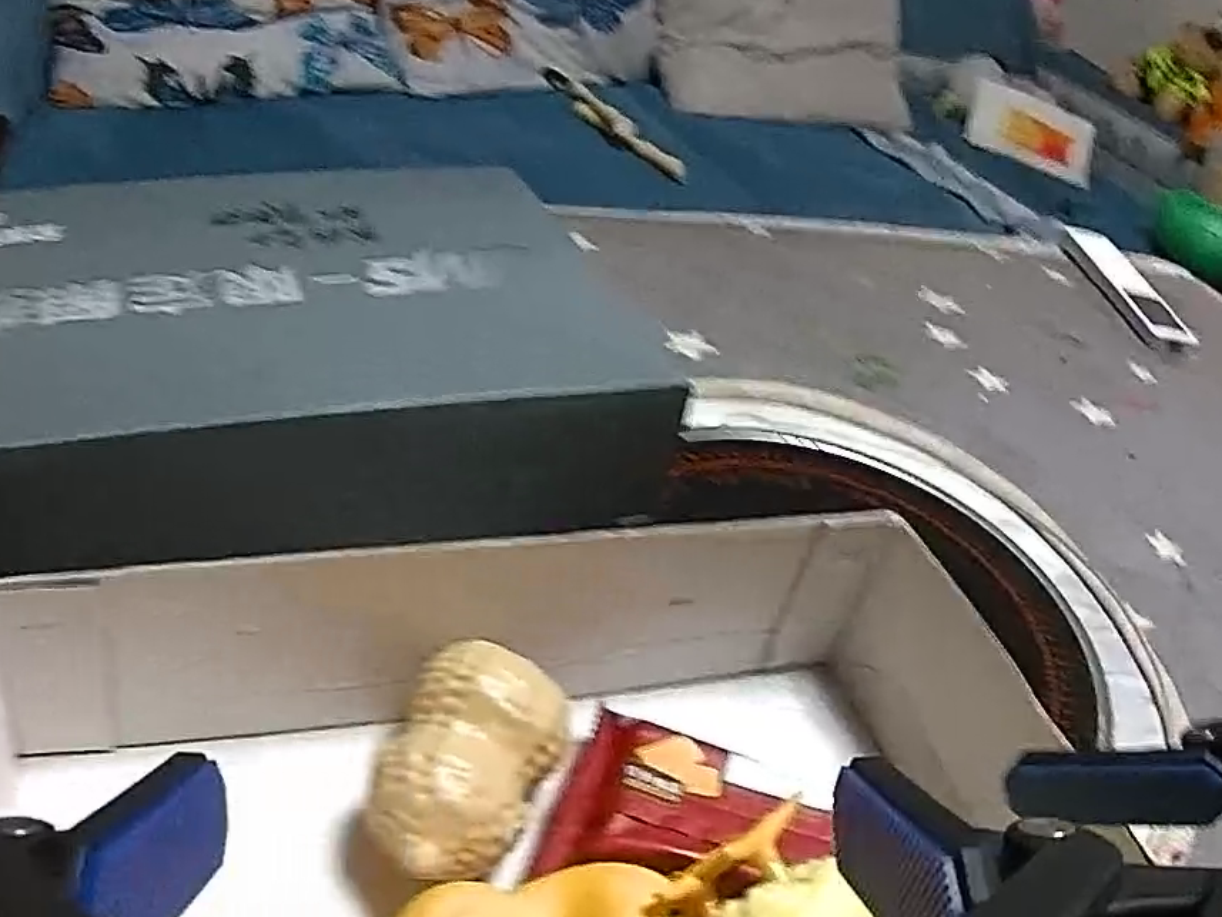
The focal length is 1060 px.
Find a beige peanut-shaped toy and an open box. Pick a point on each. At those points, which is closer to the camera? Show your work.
Beige peanut-shaped toy: at (459, 770), depth ~ 25.1 cm
Open box: at (867, 606), depth ~ 33.1 cm
Depths: 25.1 < 33.1
Closer: beige peanut-shaped toy
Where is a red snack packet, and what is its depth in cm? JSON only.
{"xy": [653, 792], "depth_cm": 27.0}
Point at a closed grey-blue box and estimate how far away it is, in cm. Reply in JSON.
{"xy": [253, 391], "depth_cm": 30.9}
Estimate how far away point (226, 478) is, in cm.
30.2
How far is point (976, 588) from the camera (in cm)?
40.7
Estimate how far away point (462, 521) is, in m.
0.342
